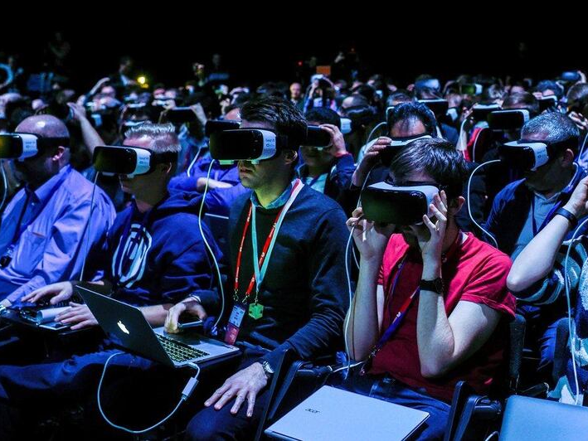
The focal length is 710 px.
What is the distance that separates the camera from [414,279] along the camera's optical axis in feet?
6.55

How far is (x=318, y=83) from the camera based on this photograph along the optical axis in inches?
251

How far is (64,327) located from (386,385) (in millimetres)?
1180

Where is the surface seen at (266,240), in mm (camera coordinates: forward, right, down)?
(2363, -91, 67)

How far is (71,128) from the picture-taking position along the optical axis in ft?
14.8

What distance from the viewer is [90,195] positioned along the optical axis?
314 centimetres

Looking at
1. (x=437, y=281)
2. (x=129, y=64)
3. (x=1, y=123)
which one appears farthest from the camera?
(x=129, y=64)

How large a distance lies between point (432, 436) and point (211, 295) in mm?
1035

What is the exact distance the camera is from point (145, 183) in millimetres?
2783

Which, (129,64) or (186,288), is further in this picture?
(129,64)

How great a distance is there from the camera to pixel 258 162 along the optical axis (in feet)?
7.70

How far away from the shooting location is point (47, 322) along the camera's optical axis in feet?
8.15

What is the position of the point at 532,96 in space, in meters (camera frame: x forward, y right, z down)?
(4.18, 1.40, -0.73)

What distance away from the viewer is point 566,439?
1.27 metres

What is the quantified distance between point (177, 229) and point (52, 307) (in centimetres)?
53

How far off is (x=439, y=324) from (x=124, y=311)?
880mm

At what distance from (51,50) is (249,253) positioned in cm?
994

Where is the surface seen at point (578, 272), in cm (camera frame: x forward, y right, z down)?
(196, 79, 14)

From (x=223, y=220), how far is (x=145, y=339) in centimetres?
116

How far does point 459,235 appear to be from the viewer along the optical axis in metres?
2.00

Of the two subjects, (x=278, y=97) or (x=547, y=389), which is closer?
(x=547, y=389)

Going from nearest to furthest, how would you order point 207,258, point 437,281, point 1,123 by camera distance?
point 437,281, point 207,258, point 1,123

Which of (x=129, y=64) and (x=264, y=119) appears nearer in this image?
(x=264, y=119)
